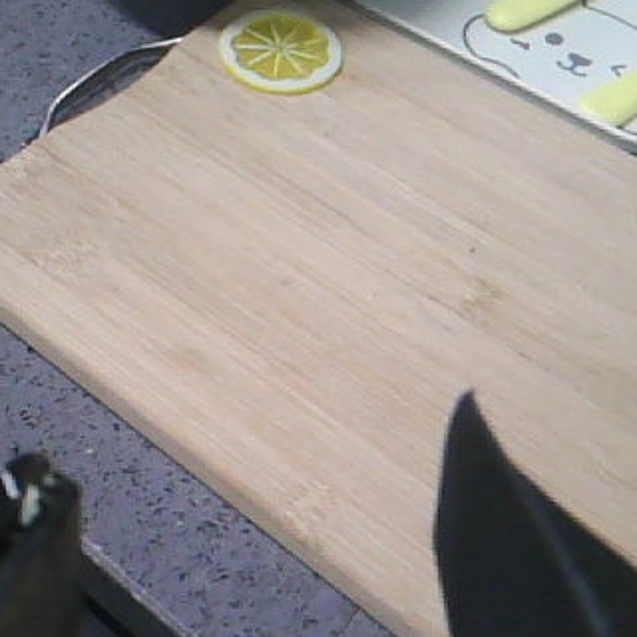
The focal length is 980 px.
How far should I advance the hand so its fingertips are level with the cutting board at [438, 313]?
24.0 centimeters forward.
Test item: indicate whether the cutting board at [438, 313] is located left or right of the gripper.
Right, as far as I can tell.
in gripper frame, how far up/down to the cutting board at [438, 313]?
It's 8.1 centimeters down in the gripper's frame.
